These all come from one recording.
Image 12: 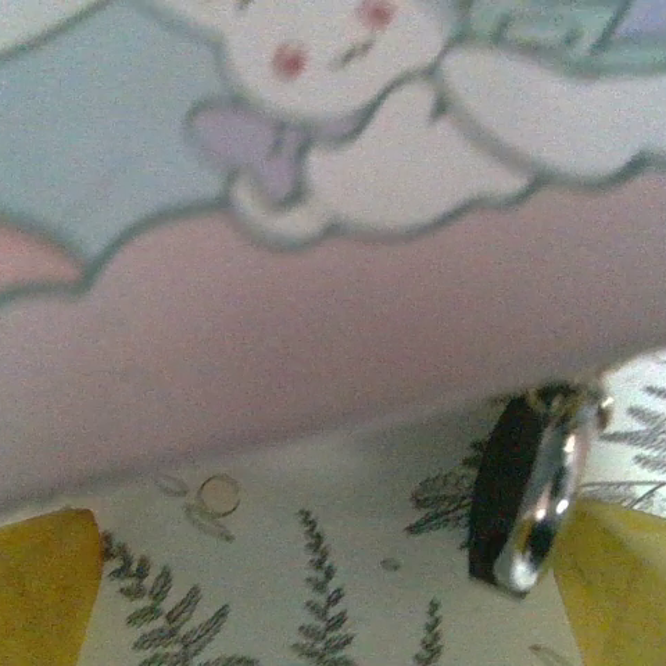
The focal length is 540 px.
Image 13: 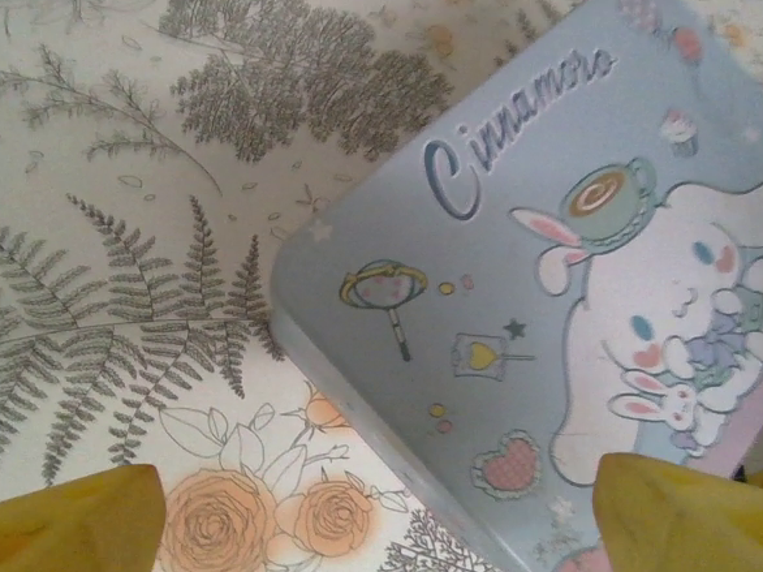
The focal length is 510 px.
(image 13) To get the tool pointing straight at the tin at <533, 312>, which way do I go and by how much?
0.042 m to the right and 0.010 m up.
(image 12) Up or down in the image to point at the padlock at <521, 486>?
Up.
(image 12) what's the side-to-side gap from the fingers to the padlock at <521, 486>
0.030 m to the right.
